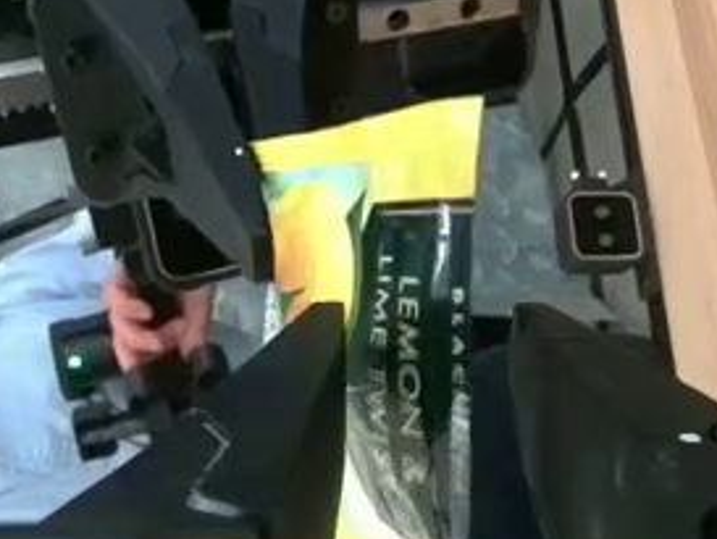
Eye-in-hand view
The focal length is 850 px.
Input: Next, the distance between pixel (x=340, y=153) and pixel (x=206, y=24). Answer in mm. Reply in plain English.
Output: Taking depth into account, pixel (x=340, y=153) and pixel (x=206, y=24) are 85mm apart.
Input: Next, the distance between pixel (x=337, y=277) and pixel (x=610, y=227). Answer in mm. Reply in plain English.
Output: Taking depth into account, pixel (x=337, y=277) and pixel (x=610, y=227) are 424mm apart.
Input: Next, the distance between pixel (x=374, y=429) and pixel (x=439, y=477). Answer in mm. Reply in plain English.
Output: Taking depth into account, pixel (x=374, y=429) and pixel (x=439, y=477) are 12mm apart.
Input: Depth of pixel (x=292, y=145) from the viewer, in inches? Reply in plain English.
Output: Looking through the camera, pixel (x=292, y=145) is about 5.5in away.
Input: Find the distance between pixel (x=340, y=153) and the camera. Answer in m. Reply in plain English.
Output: Seen from the camera, pixel (x=340, y=153) lies at a depth of 0.131m.
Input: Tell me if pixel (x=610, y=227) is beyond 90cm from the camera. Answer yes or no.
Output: No.
